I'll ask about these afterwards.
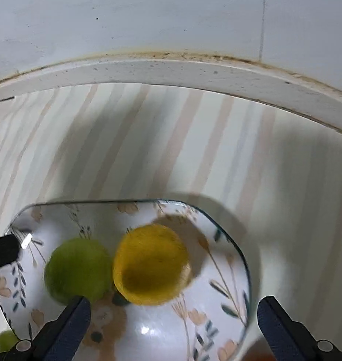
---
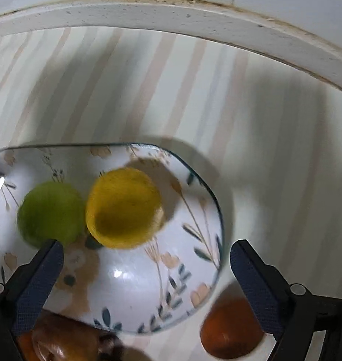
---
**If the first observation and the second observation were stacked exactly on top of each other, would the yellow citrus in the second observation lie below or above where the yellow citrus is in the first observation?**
above

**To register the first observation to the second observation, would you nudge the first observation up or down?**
up

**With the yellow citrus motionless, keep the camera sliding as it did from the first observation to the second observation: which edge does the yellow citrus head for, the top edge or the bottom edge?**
the top edge

